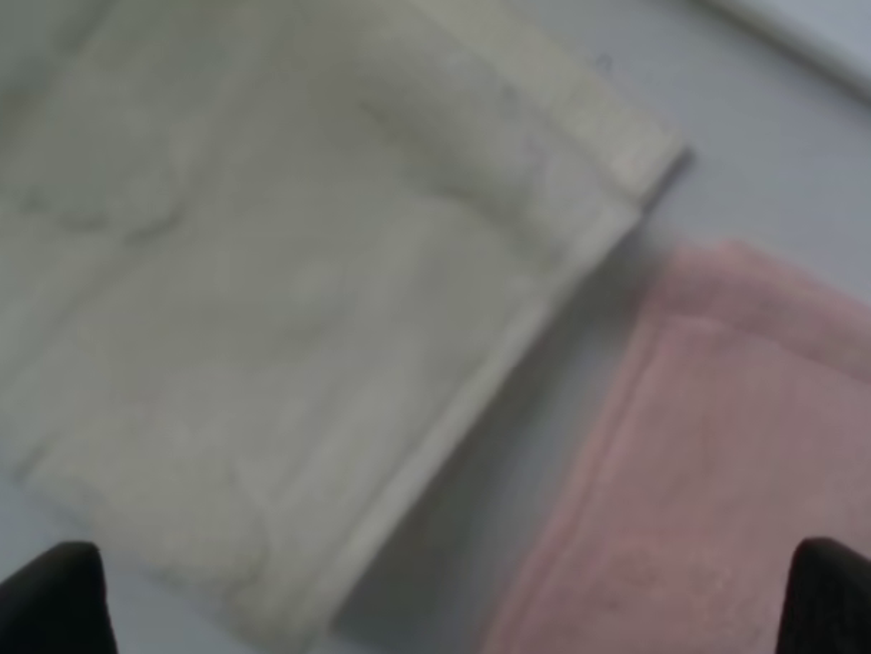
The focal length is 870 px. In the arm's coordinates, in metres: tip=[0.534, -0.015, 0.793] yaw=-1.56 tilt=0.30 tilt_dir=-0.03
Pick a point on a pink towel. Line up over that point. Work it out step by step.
Pink towel: at (725, 452)
Where the gripper would land: (414, 468)
Gap right in the picture ≈ 0.065 m
Gap up in the picture ≈ 0.003 m
Picture right, in the arm's axes = (cos(yaw), sin(yaw)) = (cos(-1.56), sin(-1.56)) = (0.011, -1.000)
Picture up, in the arm's axes = (-sin(yaw), cos(yaw)) = (1.000, 0.011)
Move = gap right × picture right + gap up × picture up = 0.065 × (0.011, -1.000) + 0.003 × (1.000, 0.011) = (0.004, -0.065) m
Target = tip + move = (0.534, -0.015) + (0.004, -0.065) = (0.538, -0.080) m
Distance to move = √(0.004² + (-0.065)²) = 0.065 m
Lined up to begin with (within 0.02 m)? 0.065 ≥ 0.02, so no
